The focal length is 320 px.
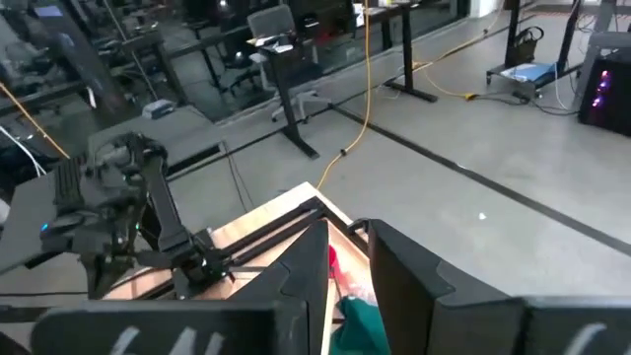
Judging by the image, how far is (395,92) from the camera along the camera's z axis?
3.662 meters

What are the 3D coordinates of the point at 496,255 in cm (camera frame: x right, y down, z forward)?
(94.1, 42.0, 170.8)

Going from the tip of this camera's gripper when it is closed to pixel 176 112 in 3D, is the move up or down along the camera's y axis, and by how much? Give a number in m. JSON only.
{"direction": "up", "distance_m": 0.316}

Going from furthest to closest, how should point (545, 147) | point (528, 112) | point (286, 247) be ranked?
point (528, 112) → point (545, 147) → point (286, 247)

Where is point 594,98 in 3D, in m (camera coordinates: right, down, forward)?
(2.060, -0.601, 2.391)

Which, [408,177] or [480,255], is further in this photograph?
[408,177]

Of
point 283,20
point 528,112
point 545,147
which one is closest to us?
point 545,147

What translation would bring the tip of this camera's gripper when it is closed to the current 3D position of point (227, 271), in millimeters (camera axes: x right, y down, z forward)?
(-250, 221, 706)

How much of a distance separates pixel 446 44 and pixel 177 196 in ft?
13.064

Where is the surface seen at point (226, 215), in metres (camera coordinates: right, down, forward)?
(-0.724, 0.288, 2.444)

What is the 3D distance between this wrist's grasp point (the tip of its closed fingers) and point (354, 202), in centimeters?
218.9

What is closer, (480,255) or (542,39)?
(480,255)

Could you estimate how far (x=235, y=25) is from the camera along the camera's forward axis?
3805 millimetres

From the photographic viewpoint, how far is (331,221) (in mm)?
898

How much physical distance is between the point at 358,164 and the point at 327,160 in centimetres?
28.8

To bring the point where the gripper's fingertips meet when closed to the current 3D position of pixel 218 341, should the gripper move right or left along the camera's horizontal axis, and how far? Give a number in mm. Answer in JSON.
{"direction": "left", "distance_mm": 22}

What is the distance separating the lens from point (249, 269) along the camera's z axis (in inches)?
31.40

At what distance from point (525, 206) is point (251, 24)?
9.378ft

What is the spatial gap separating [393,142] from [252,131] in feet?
5.175

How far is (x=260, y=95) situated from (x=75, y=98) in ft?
6.310

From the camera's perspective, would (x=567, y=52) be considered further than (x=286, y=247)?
Yes

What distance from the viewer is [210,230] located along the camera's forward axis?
96.7cm

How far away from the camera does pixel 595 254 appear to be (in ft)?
5.261

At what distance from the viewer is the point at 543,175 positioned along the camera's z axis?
2.132m

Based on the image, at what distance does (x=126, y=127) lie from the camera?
1431 mm

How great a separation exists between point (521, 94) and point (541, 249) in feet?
6.308

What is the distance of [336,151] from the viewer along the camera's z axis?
113.20 inches
